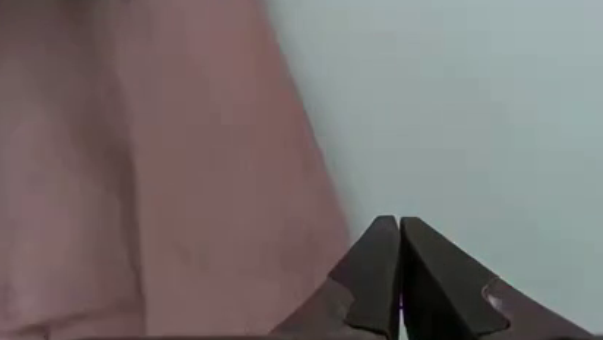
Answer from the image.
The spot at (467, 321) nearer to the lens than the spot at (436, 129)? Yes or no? yes
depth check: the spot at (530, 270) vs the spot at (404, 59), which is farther the spot at (404, 59)
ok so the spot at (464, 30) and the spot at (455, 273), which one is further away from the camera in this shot the spot at (464, 30)
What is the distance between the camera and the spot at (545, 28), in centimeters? about 25.6cm
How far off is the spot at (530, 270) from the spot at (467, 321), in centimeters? about 18.1cm
